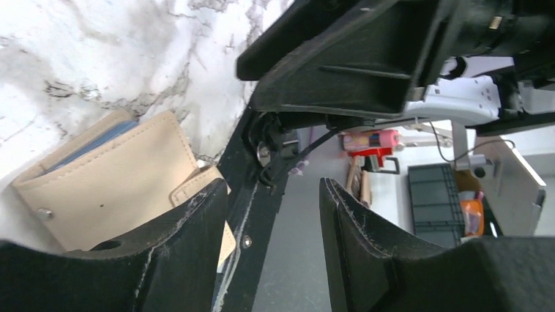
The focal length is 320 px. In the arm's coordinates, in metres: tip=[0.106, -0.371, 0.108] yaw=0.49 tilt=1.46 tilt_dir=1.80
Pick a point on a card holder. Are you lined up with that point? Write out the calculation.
Card holder: at (96, 192)
Where the gripper would land, going straight down: (159, 199)
Gap right in the picture ≈ -0.032 m
Gap up in the picture ≈ -0.003 m
Picture right, in the arm's axes = (cos(yaw), sin(yaw)) = (cos(0.49), sin(0.49)) = (0.882, 0.471)
Picture up, in the arm's axes = (-sin(yaw), cos(yaw)) = (-0.471, 0.882)
Move = gap right * picture right + gap up * picture up = -0.032 * (0.882, 0.471) + (-0.003) * (-0.471, 0.882) = (-0.027, -0.018) m
Target = tip + move = (0.106, -0.371) + (-0.027, -0.018) = (0.079, -0.389) m
Distance to move = sqrt((-0.027)^2 + (-0.018)^2) = 0.032 m
Lined up (within 0.02 m)? 0.032 >= 0.02, so no
